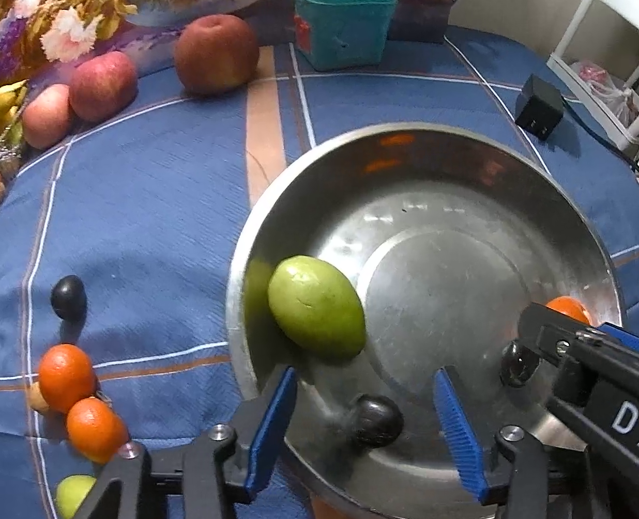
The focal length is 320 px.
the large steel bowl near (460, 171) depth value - 7.5 in.
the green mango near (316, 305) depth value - 5.1 in.
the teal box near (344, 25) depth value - 8.5 in.
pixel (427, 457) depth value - 5.0 in.
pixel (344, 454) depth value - 4.9 in.
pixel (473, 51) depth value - 11.9 in.
